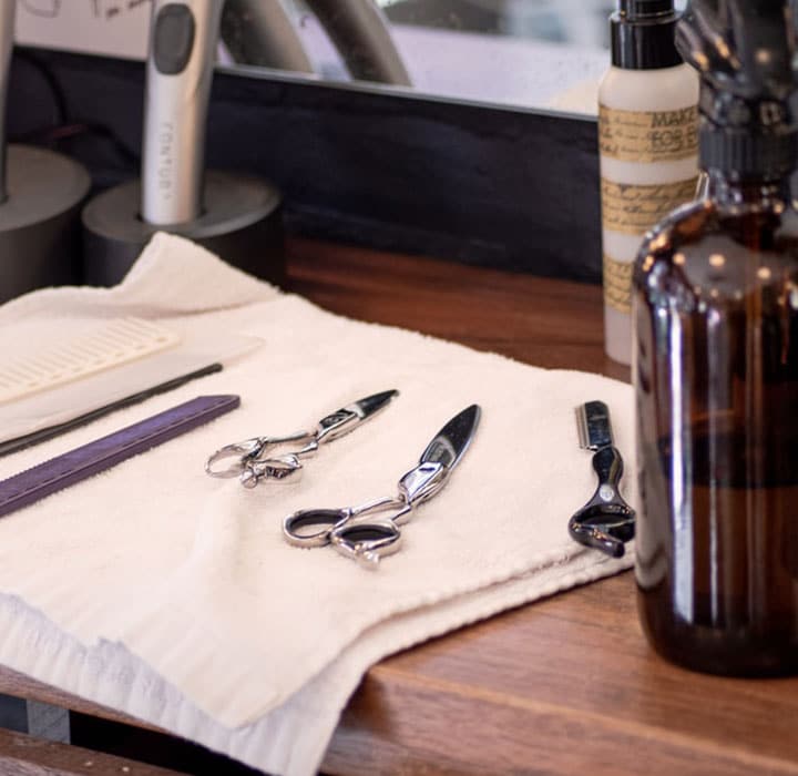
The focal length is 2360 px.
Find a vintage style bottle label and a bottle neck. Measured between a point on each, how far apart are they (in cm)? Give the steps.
Vintage style bottle label: pixel (648, 134), depth ≈ 127.9 cm
Bottle neck: pixel (748, 193), depth ≈ 99.1 cm
Gap in the image plane ≈ 5.7 cm
Depth gap = 127.9 − 99.1 = 28.8 cm
Straight-line distance = √(gap in the image plane² + depth gap²) = √(5.7² + 28.8²) = 29.4 cm
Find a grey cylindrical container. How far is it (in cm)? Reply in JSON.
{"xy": [214, 230], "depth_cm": 146.1}
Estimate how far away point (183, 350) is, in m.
1.369
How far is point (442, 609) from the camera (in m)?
1.096
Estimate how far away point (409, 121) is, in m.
1.575
